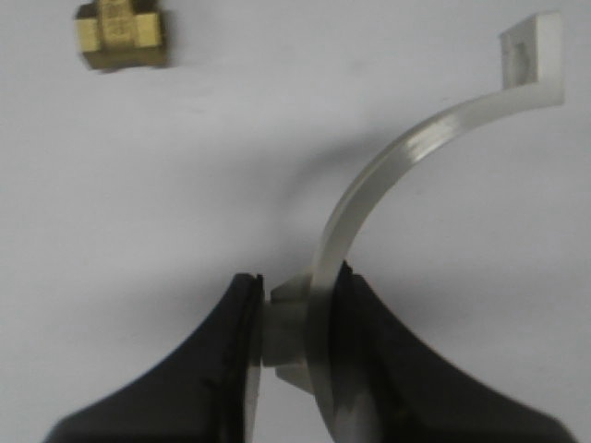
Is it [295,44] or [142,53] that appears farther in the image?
[295,44]

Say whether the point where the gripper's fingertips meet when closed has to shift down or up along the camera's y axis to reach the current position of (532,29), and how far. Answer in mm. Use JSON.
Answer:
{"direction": "up", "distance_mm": 72}

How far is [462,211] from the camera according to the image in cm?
22.1

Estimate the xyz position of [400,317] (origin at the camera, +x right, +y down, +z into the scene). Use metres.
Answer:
(0.049, 0.055, 0.217)

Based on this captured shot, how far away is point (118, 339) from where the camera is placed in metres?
0.211

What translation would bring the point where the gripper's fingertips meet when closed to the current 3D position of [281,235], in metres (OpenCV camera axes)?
(-0.007, -0.017, 0.099)

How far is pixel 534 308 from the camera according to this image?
0.225m

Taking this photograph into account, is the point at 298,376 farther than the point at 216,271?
No

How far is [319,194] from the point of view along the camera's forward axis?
21.7 centimetres

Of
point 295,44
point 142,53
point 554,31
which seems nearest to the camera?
point 554,31

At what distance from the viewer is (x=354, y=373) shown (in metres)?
0.069

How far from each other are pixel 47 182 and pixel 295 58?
127 millimetres

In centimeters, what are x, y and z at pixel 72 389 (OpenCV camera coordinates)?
(-10.2, 8.5, 20.9)

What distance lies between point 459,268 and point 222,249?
0.114 meters

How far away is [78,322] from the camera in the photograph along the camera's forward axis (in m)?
0.209

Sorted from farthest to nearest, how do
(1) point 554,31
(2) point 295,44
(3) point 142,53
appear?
(2) point 295,44, (3) point 142,53, (1) point 554,31

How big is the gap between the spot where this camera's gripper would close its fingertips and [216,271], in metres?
0.104

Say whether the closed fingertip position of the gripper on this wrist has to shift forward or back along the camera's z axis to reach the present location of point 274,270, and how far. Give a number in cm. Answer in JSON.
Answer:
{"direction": "forward", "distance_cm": 9.9}

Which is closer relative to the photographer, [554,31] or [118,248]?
[554,31]

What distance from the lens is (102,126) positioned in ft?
0.684

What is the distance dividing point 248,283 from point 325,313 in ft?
0.091

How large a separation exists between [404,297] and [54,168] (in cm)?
17.2

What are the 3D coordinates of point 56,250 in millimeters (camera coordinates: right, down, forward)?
(-108, 21, 208)

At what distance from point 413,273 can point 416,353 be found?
147 mm

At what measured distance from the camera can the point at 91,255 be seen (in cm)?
20.9

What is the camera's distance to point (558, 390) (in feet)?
0.734

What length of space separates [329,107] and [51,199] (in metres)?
0.134
